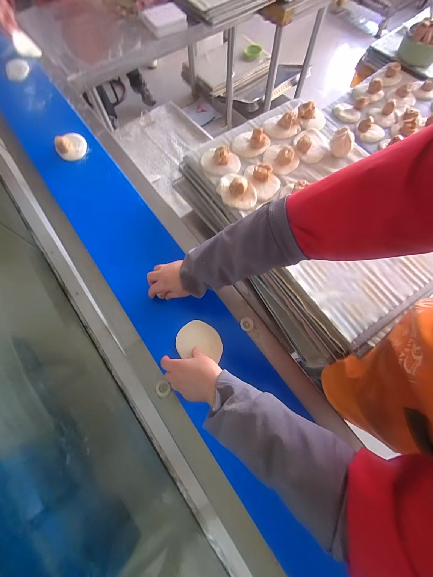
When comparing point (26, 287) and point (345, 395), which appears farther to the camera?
point (26, 287)

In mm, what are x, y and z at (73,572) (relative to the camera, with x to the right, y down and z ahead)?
(-459, 912, 726)

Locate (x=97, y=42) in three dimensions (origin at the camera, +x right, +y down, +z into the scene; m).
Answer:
(-0.575, -1.188, 1.091)

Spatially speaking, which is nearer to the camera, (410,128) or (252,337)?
(252,337)

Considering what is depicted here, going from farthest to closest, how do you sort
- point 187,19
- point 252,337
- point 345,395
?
point 187,19
point 345,395
point 252,337

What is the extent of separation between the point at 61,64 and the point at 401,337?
1.50m

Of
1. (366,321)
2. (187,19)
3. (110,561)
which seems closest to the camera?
(366,321)

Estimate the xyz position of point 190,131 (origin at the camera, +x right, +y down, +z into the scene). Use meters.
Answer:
(-0.109, -0.647, 0.934)

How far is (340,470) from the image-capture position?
0.27 meters

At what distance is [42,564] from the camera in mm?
680

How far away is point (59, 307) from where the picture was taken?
91.7cm

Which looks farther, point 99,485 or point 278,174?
point 99,485

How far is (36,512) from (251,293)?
1.10 metres

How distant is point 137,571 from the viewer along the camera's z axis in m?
0.90

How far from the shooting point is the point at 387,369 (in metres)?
0.45

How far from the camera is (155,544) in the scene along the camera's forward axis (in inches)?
38.81

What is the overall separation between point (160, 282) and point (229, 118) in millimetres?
1724

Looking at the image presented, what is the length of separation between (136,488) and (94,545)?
0.844 feet

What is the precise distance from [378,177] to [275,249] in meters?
0.14

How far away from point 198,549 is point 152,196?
147.7 centimetres

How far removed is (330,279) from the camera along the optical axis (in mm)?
472

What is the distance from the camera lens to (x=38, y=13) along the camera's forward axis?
3.270 ft

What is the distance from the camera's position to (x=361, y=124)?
27.35 inches
